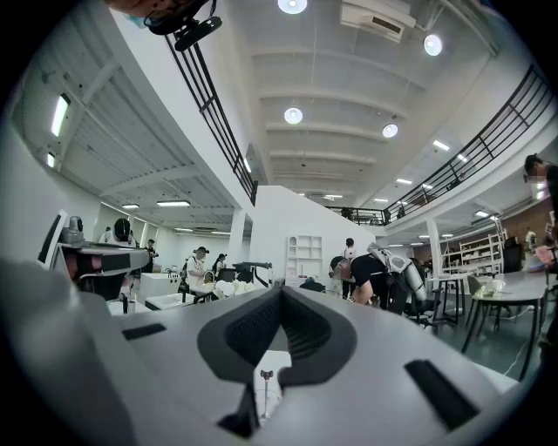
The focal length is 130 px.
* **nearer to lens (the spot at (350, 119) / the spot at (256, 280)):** spot at (256, 280)
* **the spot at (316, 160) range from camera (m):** 6.78
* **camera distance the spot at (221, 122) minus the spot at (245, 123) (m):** -1.39
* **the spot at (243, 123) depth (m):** 3.57
